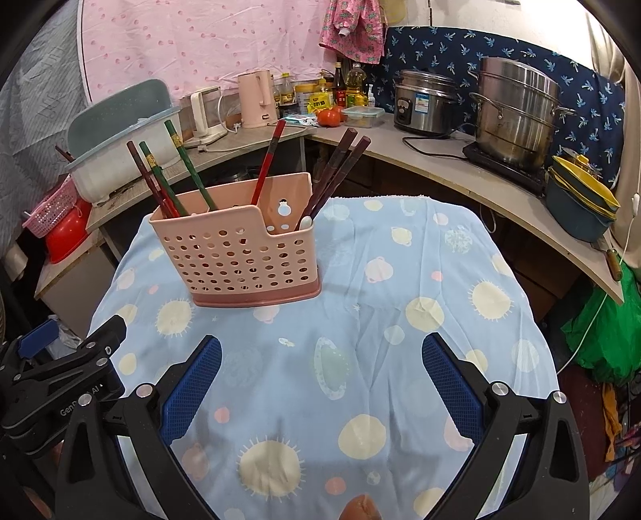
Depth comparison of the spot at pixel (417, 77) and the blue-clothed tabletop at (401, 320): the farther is the spot at pixel (417, 77).
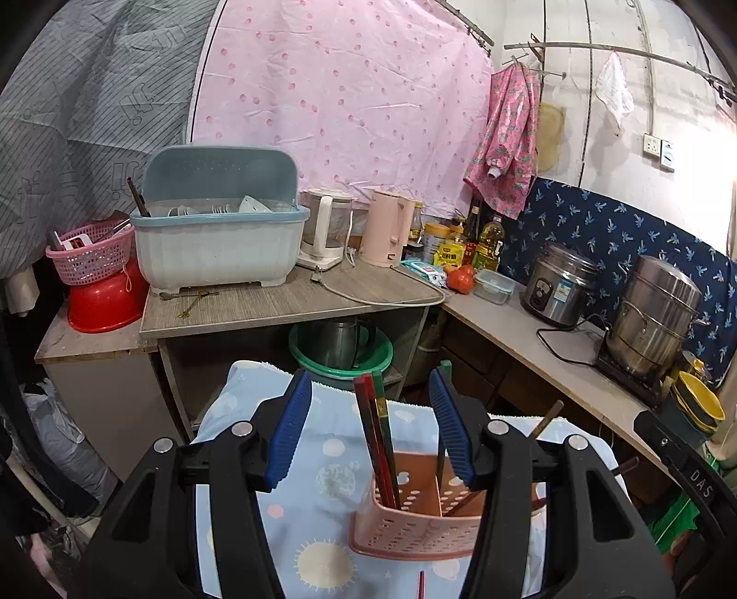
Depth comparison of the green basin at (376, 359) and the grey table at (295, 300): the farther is the green basin.
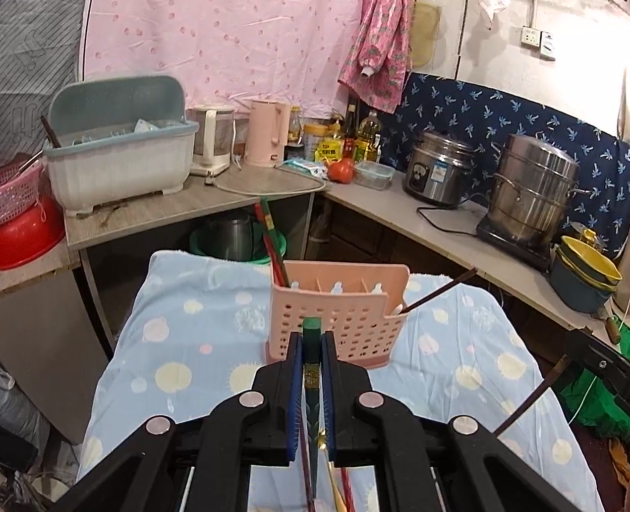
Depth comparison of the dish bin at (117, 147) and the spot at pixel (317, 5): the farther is the spot at pixel (317, 5).
